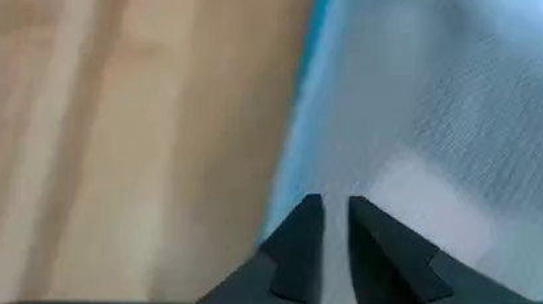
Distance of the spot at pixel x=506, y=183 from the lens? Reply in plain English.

It's 18cm away.

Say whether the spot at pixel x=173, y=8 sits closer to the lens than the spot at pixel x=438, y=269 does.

nope

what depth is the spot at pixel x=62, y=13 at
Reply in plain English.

Close to 20cm.

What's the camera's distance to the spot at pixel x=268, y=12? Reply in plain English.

Looks like 21cm.

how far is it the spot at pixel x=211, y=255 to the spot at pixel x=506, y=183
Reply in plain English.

I get 13cm.

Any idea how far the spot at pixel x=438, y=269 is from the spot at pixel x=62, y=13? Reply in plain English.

20cm

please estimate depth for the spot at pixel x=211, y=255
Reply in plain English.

It's roughly 17cm from the lens.

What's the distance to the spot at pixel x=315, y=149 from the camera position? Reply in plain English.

Around 19cm.

